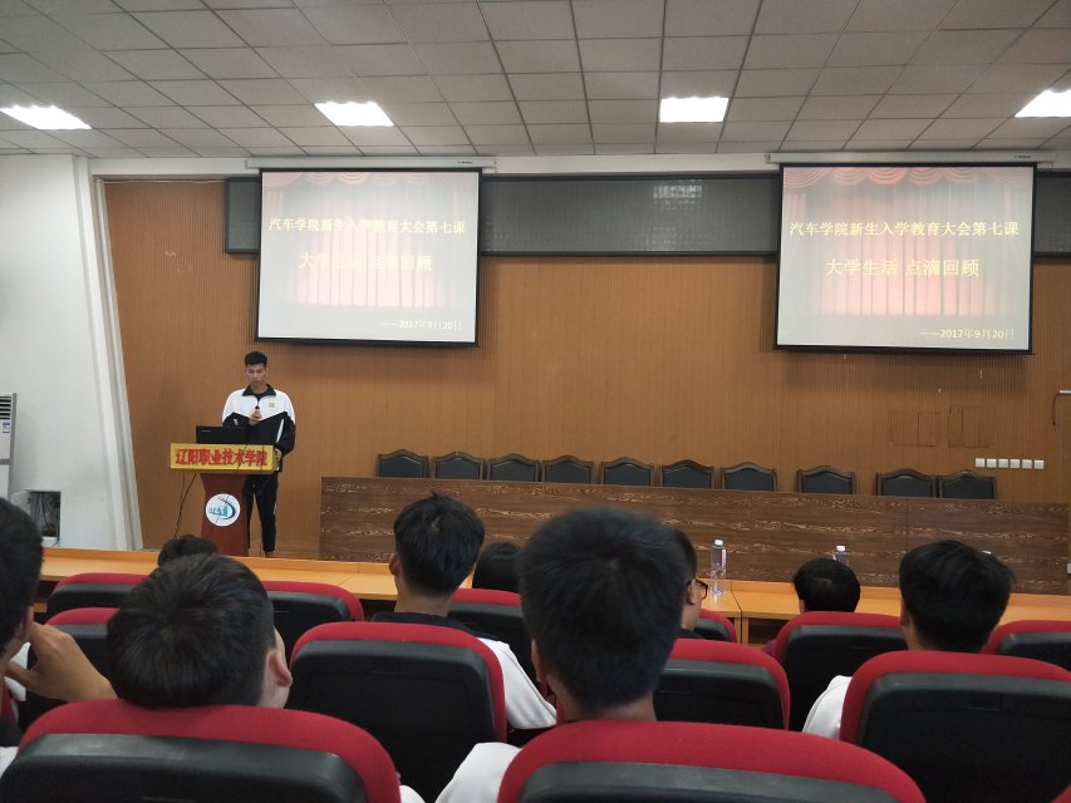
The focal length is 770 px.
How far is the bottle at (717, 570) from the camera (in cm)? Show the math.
Edge pixels: (720, 539), (716, 600)
Physical span ≈ 24.9 cm
Apparent span = sqrt((720 - 716)^2 + (600 - 539)^2) = 61 px
Depth = focal length * physical span / apparent span = 770 * 24.9 / 61 = 314.3 cm
